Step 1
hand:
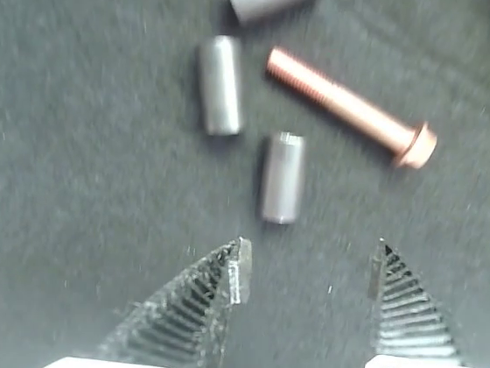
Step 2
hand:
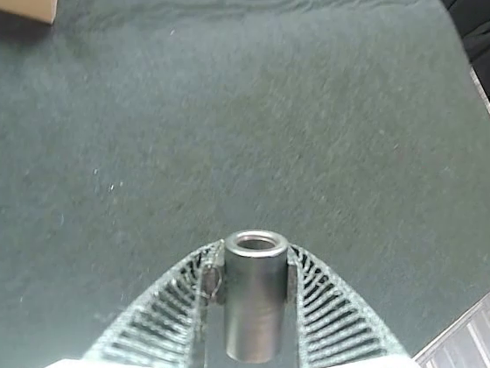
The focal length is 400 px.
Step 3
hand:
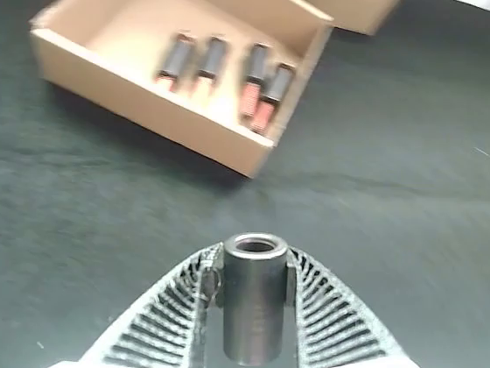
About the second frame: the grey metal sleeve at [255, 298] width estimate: 0.020 m
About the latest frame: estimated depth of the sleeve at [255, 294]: 0.120 m
